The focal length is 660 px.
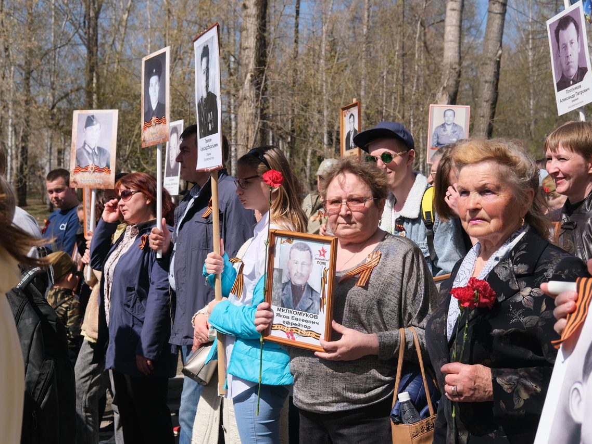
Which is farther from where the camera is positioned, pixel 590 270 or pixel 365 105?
pixel 365 105

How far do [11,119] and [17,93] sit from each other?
98cm

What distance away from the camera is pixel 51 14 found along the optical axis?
2632 cm

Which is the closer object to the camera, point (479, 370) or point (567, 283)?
point (567, 283)

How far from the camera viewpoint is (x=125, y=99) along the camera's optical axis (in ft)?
76.5

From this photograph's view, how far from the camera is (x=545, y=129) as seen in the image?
102 feet

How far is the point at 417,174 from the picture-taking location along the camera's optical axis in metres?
4.41

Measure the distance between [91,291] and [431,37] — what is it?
93.3 feet

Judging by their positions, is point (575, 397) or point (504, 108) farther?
point (504, 108)

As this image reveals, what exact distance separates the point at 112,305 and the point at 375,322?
2.48m

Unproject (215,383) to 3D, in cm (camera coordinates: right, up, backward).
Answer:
(-48, -96, -393)

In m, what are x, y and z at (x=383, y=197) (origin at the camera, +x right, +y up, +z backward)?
(0.42, 0.12, -3.18)

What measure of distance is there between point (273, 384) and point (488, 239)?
1.33 meters

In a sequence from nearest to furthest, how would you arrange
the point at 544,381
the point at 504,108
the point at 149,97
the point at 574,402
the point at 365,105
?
the point at 574,402 → the point at 544,381 → the point at 149,97 → the point at 365,105 → the point at 504,108

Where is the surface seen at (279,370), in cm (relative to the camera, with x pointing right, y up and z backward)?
(-8, -74, -328)

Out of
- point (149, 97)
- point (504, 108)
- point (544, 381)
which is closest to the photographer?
point (544, 381)

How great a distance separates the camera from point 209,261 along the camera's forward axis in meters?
3.73

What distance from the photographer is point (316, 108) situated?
1898 centimetres

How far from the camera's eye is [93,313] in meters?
5.11

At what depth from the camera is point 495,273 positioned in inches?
93.4

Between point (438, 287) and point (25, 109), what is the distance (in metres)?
22.8

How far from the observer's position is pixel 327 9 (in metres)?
24.0

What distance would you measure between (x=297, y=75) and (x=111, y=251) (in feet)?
46.3
